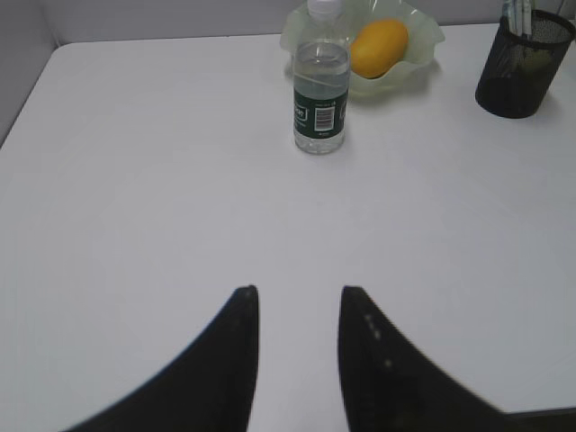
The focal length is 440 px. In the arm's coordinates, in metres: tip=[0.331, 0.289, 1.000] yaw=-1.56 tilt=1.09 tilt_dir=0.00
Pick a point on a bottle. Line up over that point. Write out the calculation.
Bottle: pixel (321, 94)
Where the gripper would land: below the image
Gap right in the image ≈ 0.030 m
Gap up in the image ≈ 0.312 m
Image right, in the arm's axes = (cos(yaw), sin(yaw)) = (cos(-1.56), sin(-1.56)) = (0.011, -1.000)
Image up, in the arm's axes = (-sin(yaw), cos(yaw)) = (1.000, 0.011)
Move = gap right * image right + gap up * image up = 0.030 * (0.011, -1.000) + 0.312 * (1.000, 0.011) = (0.312, -0.027) m
New position = tip + move = (0.331, 0.289) + (0.312, -0.027) = (0.643, 0.262) m
Length of the move = sqrt(0.312^2 + (-0.027)^2) = 0.313 m
Lined up to begin with (within 0.02 m)? 0.313 >= 0.02, so no
